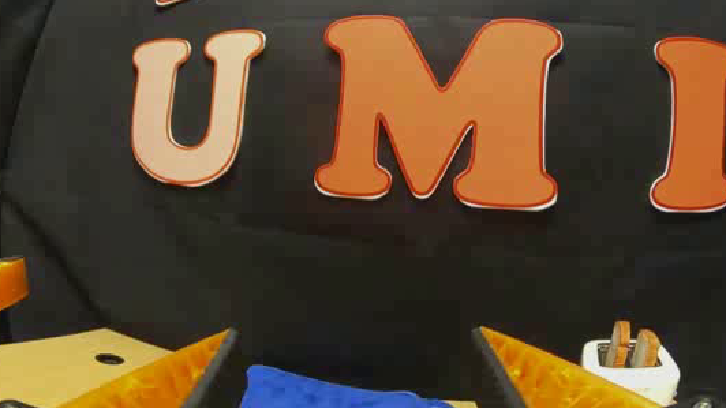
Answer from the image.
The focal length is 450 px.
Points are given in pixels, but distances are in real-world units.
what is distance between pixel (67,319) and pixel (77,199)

It comes to 27 centimeters.

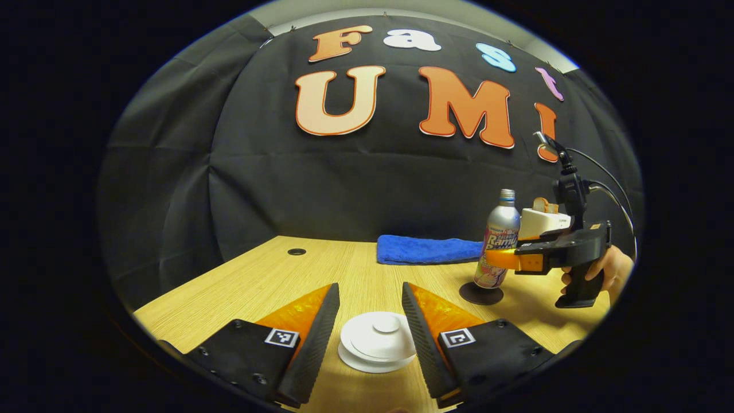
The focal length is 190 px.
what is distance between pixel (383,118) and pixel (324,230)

It comes to 47 centimeters.

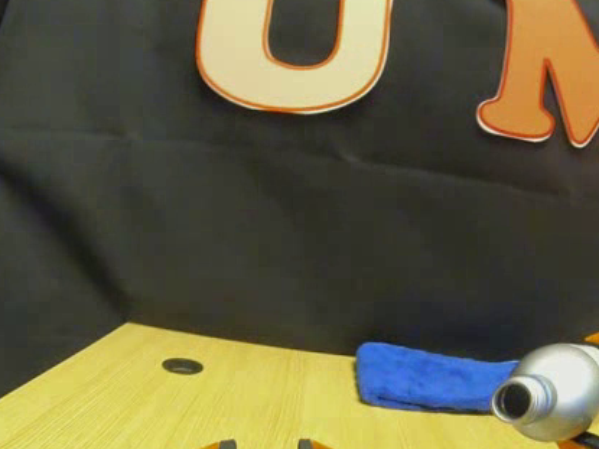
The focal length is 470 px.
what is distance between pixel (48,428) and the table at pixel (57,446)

It comes to 4 centimeters.

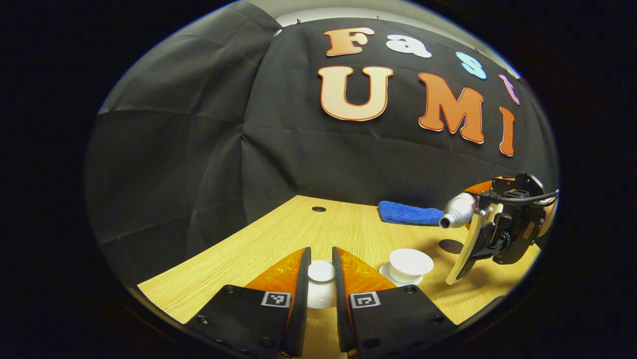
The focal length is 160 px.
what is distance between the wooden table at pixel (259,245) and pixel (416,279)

It comes to 32 centimeters.

